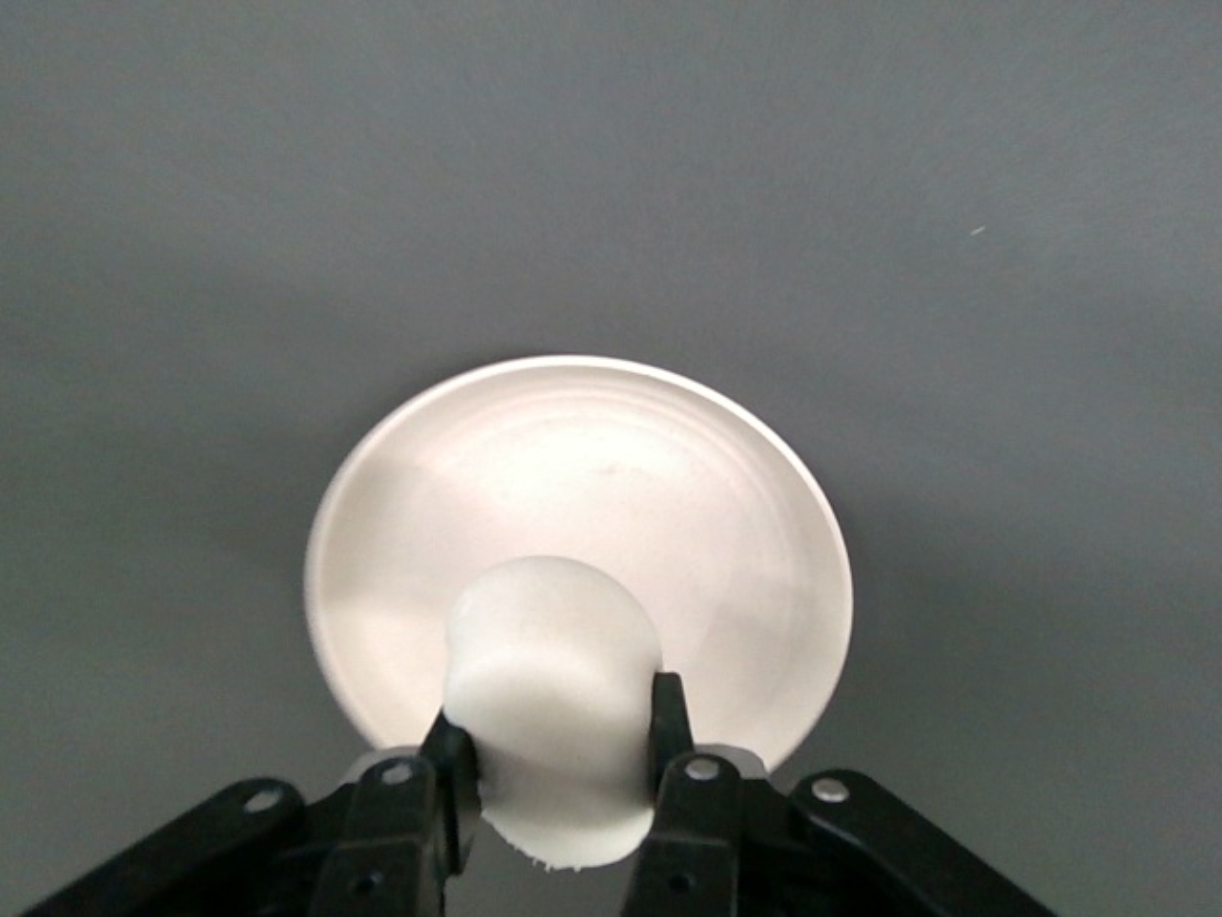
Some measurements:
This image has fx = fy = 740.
### Before the grasp: does the bun at pixel [548, 669] fit within a 9 centimeters grip aperture? (Y/N)
Y.

### Please tell me how long the bun at pixel [548, 669] is.
Approx. 5.7 centimeters.

### For my depth test, please say which of the bun at pixel [548, 669] and the round cream plate at pixel [745, 537] is the farther object.
The round cream plate.

